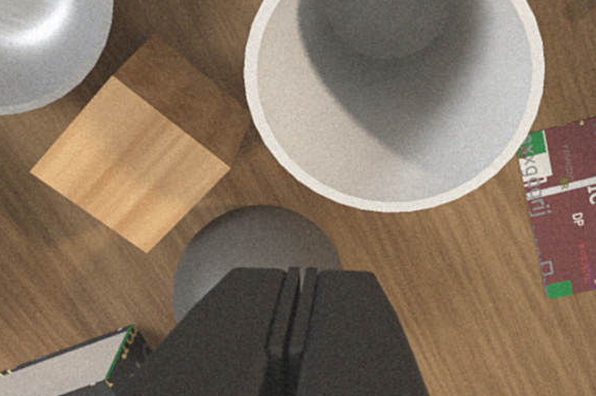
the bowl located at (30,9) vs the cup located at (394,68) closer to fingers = cup
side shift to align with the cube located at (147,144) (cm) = left by 7.0
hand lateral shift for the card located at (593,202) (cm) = right by 9.7
